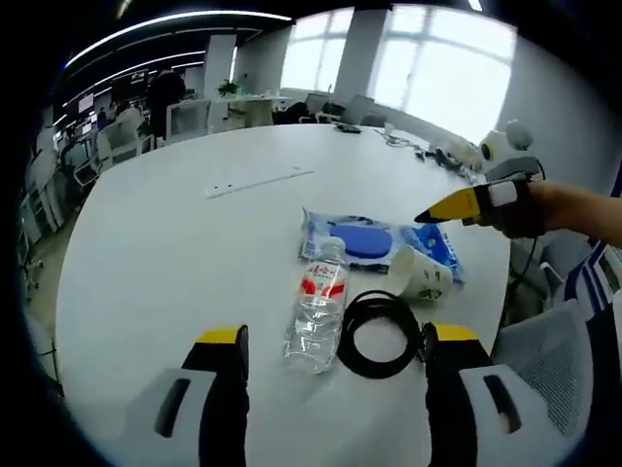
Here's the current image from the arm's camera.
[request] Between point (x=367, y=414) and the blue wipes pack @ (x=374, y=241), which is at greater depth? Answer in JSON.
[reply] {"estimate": "blue wipes pack @ (x=374, y=241)"}
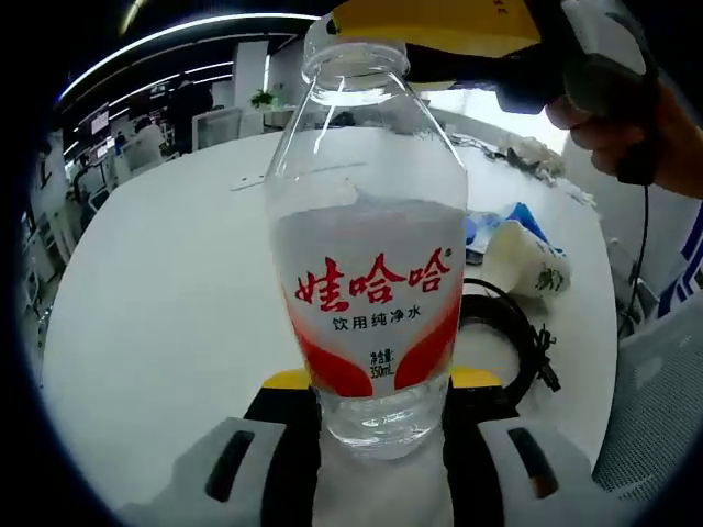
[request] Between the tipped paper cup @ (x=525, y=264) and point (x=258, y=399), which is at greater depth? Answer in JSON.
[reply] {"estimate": "tipped paper cup @ (x=525, y=264)"}
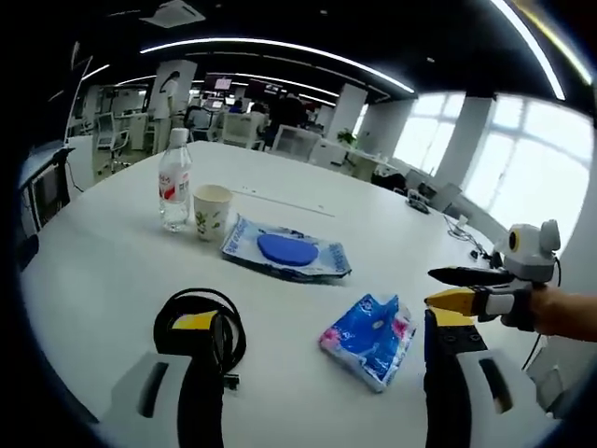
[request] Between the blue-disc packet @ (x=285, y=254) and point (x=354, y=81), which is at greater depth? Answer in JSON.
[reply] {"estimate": "point (x=354, y=81)"}
